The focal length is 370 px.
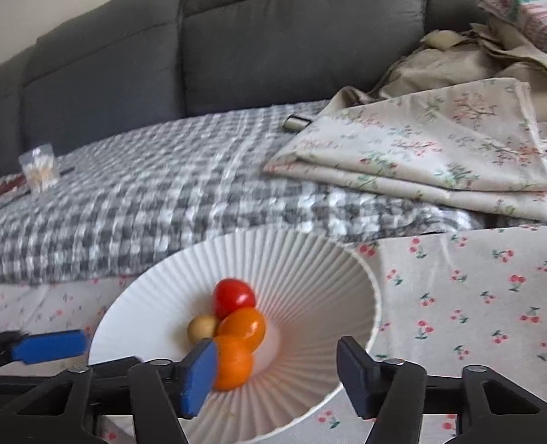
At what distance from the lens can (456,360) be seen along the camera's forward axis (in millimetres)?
220

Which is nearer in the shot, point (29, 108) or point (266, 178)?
point (266, 178)

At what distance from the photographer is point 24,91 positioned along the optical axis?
992mm

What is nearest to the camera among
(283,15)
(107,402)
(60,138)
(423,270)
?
(107,402)

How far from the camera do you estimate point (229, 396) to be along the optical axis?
0.746ft

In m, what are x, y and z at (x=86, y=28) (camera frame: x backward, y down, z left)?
(-0.925, -0.596, 0.560)

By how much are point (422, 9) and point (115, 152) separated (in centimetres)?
73.6

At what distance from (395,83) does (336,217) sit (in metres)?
0.332

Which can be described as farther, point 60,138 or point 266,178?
point 60,138

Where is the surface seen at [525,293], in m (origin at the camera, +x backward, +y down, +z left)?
(-0.241, 0.051, -0.196)

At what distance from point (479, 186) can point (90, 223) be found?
449mm

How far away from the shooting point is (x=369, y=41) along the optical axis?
0.708 metres

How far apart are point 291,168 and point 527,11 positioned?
464mm

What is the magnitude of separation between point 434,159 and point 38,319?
0.494 meters

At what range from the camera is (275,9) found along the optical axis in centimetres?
76.2

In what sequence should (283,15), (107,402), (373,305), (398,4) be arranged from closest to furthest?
1. (107,402)
2. (373,305)
3. (398,4)
4. (283,15)

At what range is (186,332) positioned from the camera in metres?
0.297

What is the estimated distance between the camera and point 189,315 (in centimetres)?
31.0

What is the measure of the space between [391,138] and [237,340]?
0.320 metres

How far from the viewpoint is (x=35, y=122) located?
98.5 cm

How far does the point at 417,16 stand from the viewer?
2.278 feet

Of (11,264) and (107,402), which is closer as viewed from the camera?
(107,402)

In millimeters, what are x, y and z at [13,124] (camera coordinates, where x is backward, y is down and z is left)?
(-1002, -346, 861)
